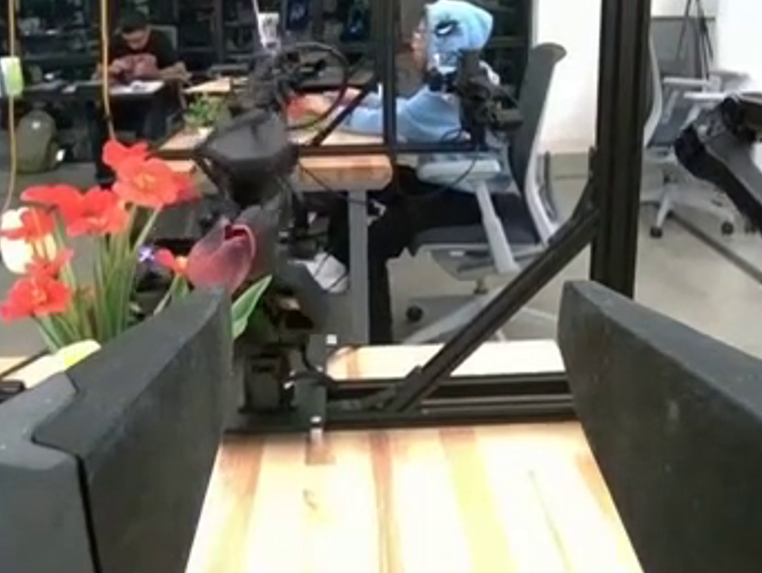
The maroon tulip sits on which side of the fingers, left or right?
Left.
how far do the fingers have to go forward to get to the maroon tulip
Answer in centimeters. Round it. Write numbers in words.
Twenty-eight centimetres.
